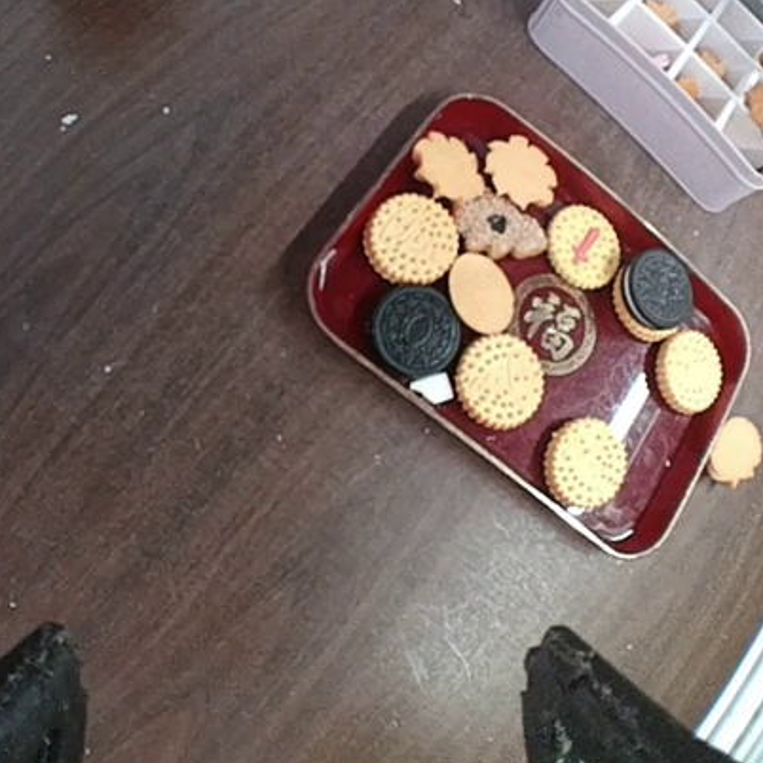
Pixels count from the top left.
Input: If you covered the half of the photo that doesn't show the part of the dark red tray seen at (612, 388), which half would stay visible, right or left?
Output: right
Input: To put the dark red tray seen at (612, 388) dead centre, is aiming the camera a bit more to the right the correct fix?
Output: yes
